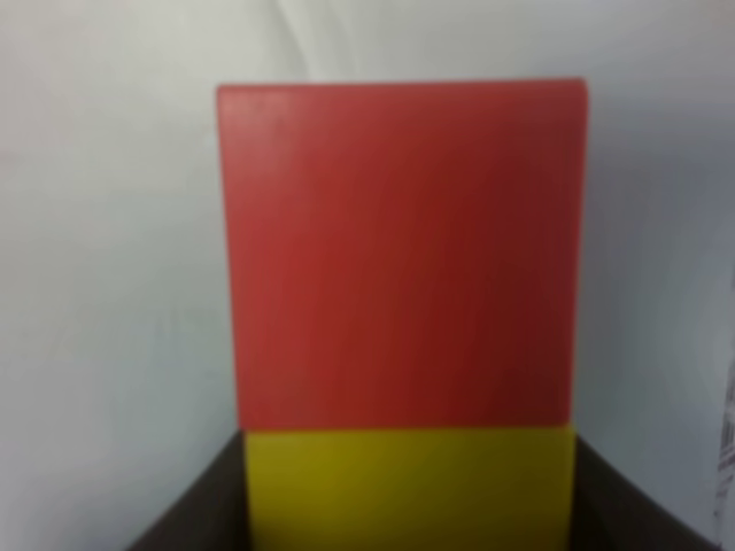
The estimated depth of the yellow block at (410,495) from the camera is 9.1 cm.
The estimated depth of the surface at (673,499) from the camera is 9.4 cm.
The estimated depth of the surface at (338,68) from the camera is 10.5 cm.
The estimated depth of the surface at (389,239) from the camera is 8.0 cm.
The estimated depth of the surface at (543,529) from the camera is 9.3 cm.
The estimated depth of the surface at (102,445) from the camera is 11.9 cm.
